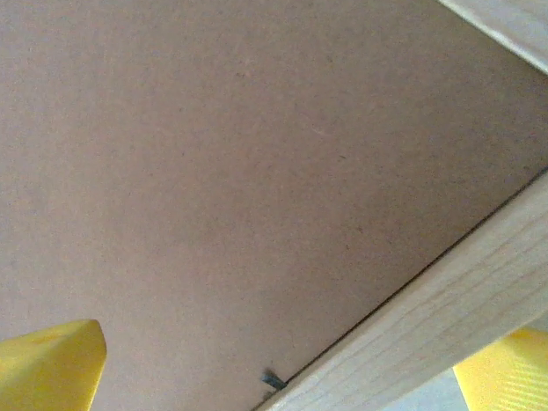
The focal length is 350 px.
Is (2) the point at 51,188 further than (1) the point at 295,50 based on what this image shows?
Yes

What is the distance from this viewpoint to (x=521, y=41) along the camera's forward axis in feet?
0.234

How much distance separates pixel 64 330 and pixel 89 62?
9.5 cm

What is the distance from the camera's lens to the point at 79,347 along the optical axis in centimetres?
8.2

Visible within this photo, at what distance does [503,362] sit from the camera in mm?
74

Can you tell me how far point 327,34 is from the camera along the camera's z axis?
0.285 feet

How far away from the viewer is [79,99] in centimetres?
13.2

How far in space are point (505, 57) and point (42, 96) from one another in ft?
0.527

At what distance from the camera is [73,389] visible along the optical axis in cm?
8.0

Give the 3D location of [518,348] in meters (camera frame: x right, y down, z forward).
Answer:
(0.051, 0.030, 0.072)

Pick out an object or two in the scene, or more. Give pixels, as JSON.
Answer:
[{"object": "rail", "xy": [431, 337]}]

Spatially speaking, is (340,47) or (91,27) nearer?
(340,47)

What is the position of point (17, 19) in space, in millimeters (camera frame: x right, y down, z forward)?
(-102, -73, 134)

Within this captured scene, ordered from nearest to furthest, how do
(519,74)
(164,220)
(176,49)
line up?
1. (519,74)
2. (176,49)
3. (164,220)

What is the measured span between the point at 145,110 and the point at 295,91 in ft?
0.187

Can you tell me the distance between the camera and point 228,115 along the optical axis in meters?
0.106

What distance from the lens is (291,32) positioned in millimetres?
90

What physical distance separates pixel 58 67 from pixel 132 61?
0.039 m
